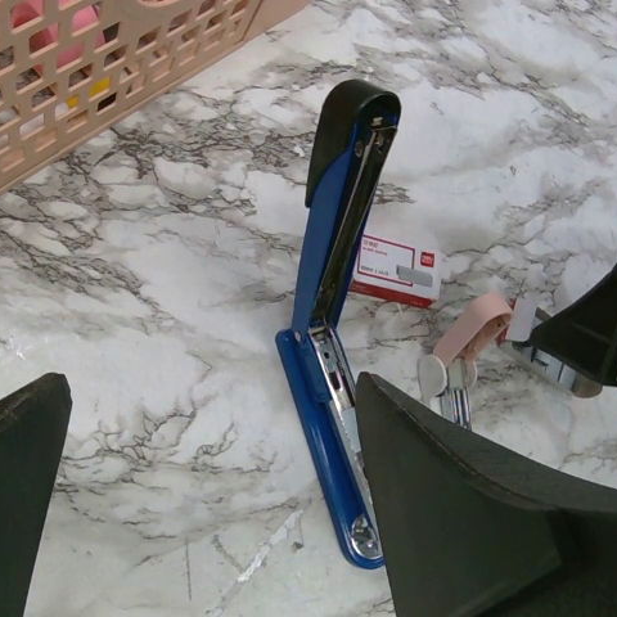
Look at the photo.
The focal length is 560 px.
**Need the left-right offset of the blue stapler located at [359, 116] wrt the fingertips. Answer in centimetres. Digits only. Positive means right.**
5.8

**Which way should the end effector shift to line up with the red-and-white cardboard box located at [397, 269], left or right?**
right

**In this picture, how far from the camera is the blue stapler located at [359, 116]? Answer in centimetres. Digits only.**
22.5

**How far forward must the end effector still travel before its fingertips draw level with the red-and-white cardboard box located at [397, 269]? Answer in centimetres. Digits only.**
17.5

